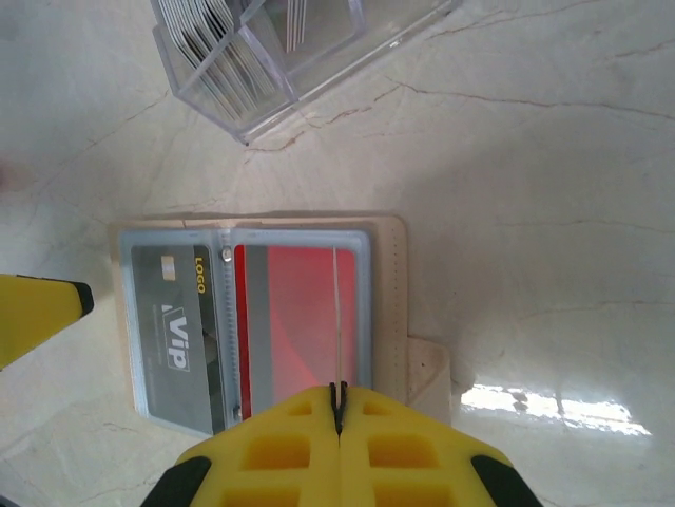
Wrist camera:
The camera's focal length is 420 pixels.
please estimate depth for the card holder near column 392, row 297
A: 6.8 centimeters B: 9.9 centimeters C: 14.3 centimeters D: 4.7 centimeters

C: 14.3 centimeters

please estimate depth for the point at column 520, row 408
A: 3.1 centimeters B: 6.4 centimeters C: 12.9 centimeters D: 1.5 centimeters

C: 12.9 centimeters

please estimate depth for the point at column 641, row 26
A: 37.6 centimeters B: 24.4 centimeters C: 15.8 centimeters D: 10.3 centimeters

D: 10.3 centimeters

